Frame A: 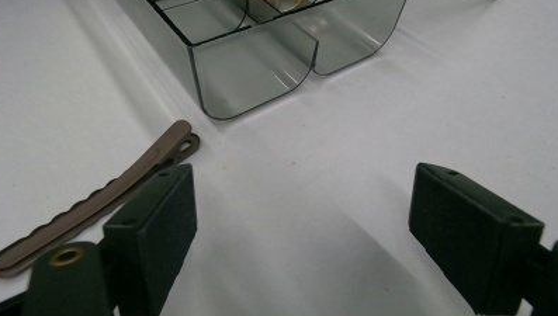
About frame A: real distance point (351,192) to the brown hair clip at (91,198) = 100 millimeters
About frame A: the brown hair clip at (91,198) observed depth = 114 millimeters
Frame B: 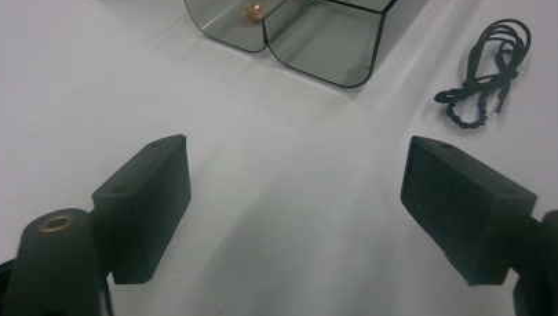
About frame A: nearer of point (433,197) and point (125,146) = Point (433,197)
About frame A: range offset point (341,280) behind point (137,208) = 39 millimeters
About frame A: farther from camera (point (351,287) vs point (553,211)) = Point (553,211)
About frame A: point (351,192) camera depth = 125 millimeters
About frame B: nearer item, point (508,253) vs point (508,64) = Point (508,253)
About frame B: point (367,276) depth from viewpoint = 103 millimeters
